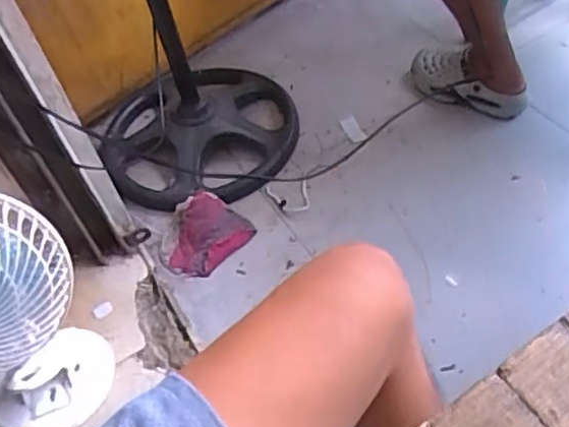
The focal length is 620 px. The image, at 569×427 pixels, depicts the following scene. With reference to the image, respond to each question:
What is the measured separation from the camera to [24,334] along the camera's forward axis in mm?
740

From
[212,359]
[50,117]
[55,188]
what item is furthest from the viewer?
[55,188]

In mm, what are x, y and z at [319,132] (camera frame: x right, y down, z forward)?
(78, -181, 1372)

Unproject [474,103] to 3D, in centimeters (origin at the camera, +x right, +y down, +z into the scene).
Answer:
(40.9, -23.7, 127.8)

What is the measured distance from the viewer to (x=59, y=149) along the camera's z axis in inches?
34.33

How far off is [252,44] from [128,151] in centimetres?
49.3

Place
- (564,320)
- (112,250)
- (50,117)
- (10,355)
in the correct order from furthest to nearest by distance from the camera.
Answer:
(112,250)
(50,117)
(10,355)
(564,320)

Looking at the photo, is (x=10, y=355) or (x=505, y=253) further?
(x=505, y=253)

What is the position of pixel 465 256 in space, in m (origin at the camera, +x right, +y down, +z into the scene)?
(0.338, 0.081, 1.134)

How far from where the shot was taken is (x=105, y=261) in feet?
3.458

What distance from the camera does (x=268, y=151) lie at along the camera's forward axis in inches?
54.28

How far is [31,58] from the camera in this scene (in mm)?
837

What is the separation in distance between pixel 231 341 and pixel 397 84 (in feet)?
3.518

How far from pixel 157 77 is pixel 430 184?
2.328ft

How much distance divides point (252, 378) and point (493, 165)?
88.8 centimetres

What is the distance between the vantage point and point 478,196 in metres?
1.188

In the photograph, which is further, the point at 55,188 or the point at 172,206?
the point at 172,206

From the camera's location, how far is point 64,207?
97.9 centimetres

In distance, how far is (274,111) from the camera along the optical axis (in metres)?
1.476

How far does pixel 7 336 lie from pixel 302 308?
398 millimetres

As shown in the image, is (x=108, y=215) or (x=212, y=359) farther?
(x=108, y=215)

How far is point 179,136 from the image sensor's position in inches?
55.29

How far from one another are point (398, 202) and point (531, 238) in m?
0.262
